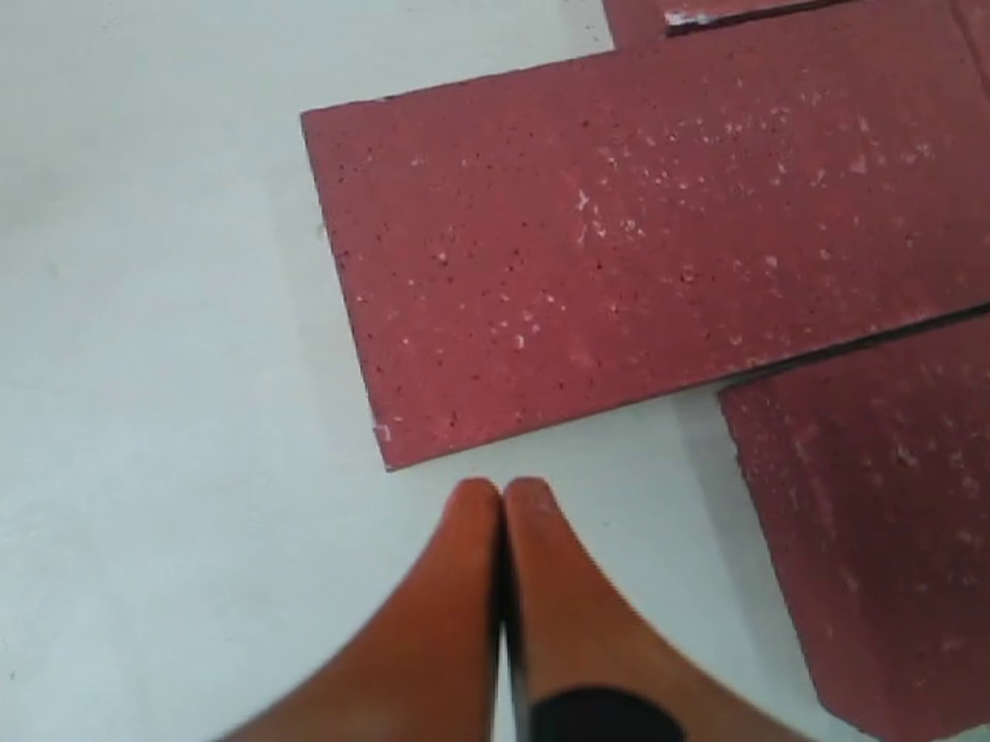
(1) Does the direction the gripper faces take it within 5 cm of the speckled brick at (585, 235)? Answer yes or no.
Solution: yes
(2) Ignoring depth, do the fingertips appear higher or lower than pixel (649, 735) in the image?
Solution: Higher.
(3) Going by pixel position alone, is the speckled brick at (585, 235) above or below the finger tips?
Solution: Above.
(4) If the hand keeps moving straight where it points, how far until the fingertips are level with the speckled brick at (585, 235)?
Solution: About 0.143 m.
